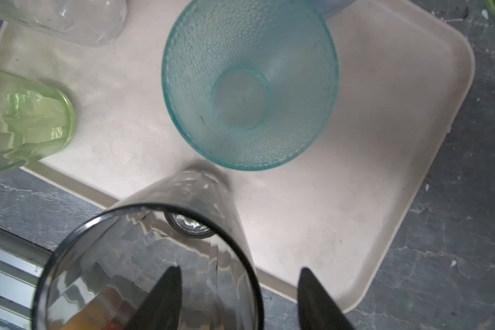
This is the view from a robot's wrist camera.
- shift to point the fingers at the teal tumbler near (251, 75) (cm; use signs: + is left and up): -1, 4
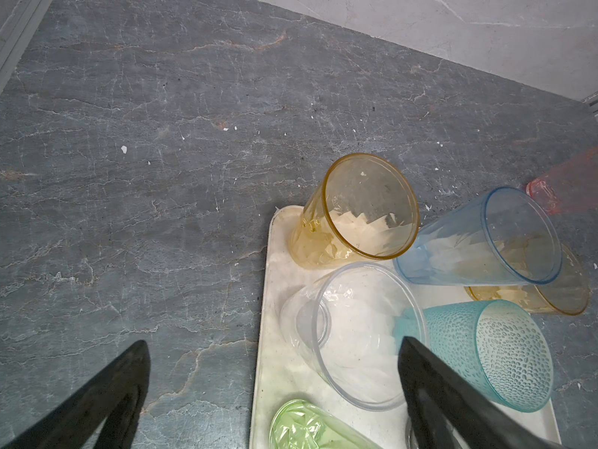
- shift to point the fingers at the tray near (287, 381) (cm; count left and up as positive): -1, -18
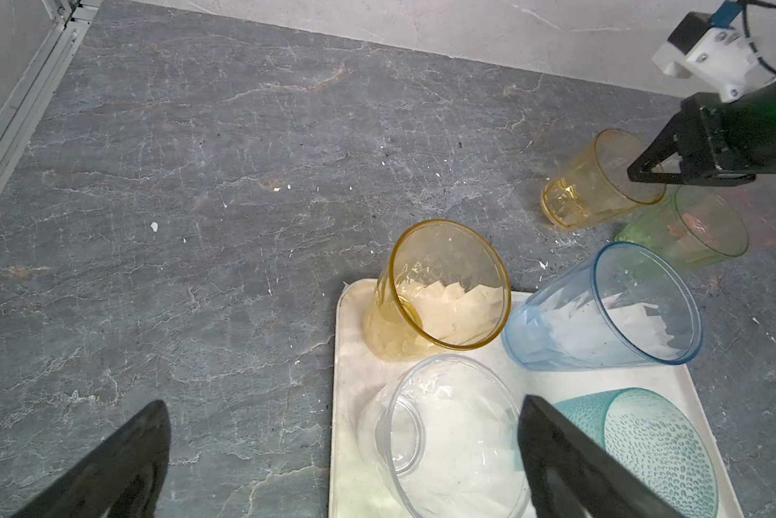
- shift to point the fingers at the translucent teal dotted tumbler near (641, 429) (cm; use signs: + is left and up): -20, -13
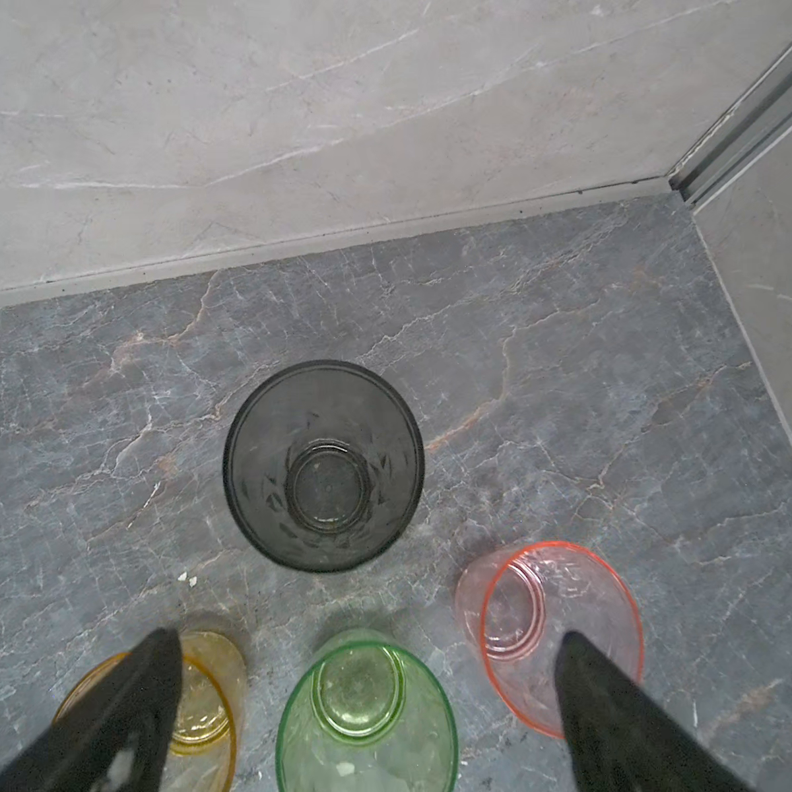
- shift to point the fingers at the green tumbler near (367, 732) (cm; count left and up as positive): 0, -22
